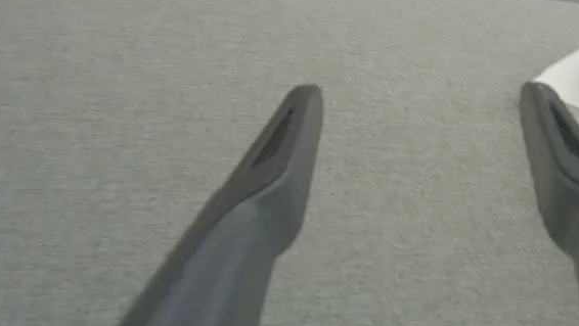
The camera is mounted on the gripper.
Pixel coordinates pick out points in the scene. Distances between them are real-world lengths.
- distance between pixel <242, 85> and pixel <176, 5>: 9.7 centimeters
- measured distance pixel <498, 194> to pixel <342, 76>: 11.1 centimeters
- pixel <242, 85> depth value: 27.7 centimeters
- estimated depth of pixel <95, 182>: 23.0 centimeters
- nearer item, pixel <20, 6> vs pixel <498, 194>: pixel <498, 194>
